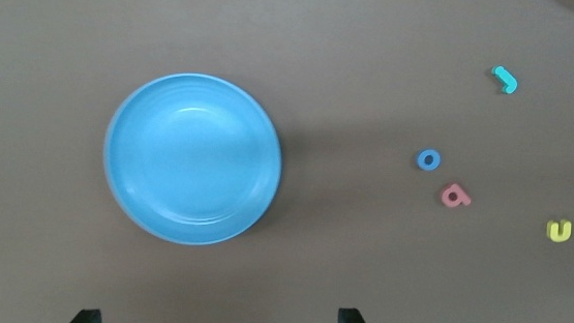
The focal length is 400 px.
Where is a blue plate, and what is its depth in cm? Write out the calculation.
Position in the image: (193, 158)
Edges: (104, 158), (280, 158)
Span in the image = 280 − 104 = 176 px
True span ≈ 19.6 cm
Depth = focal length × true span / span in the image = 400 × 19.6 / 176 = 44.5 cm
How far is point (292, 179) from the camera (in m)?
0.472
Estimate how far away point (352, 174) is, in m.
0.467
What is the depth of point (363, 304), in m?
0.505
